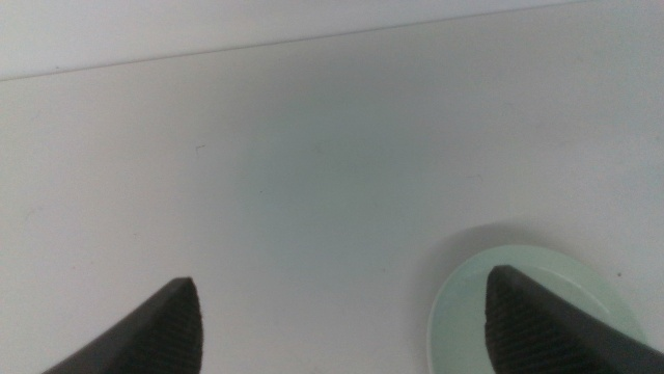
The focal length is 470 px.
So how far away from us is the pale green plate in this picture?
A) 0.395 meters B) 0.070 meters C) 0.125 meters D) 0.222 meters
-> A
